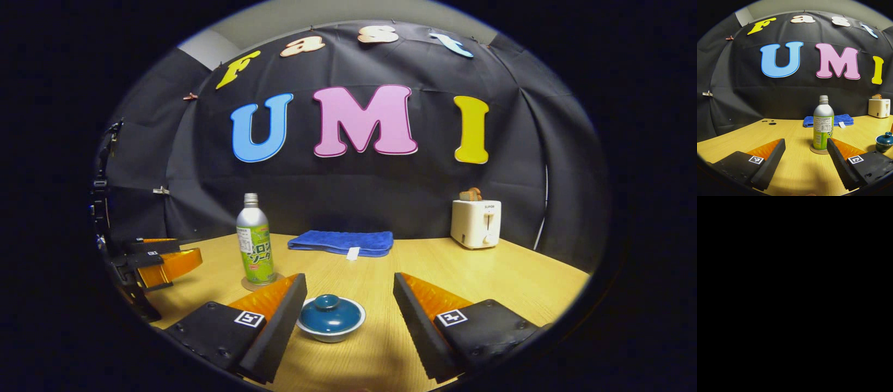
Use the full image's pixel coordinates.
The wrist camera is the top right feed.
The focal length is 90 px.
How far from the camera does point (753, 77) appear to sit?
549mm

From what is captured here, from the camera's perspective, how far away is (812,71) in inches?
19.64

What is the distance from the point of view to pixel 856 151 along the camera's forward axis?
7.3cm

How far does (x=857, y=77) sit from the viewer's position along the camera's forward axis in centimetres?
46.3

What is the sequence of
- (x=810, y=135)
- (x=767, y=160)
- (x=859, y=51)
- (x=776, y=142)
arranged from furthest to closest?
1. (x=859, y=51)
2. (x=810, y=135)
3. (x=776, y=142)
4. (x=767, y=160)

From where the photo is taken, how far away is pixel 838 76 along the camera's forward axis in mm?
477

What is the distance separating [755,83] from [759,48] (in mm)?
314

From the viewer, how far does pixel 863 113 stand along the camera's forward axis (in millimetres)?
526

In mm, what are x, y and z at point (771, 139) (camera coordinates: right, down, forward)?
(-100, 182, 300)

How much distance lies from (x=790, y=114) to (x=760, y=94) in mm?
254

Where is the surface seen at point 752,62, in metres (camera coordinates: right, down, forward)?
(-0.317, -0.293, 0.540)

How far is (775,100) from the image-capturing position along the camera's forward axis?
0.557 meters

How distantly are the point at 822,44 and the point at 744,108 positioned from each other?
745 mm

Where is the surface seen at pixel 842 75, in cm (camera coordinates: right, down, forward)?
(30.4, -17.1, 48.4)

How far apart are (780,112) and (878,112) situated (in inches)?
28.76

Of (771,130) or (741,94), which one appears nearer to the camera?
(771,130)

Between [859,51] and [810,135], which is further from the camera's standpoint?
[859,51]

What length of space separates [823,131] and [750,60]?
0.678 m

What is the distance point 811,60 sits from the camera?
1.601 ft

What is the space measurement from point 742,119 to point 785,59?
56.1 cm

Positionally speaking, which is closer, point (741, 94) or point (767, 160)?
point (767, 160)

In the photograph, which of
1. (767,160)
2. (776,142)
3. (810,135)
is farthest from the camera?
(810,135)

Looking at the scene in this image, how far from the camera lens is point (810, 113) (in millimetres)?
541
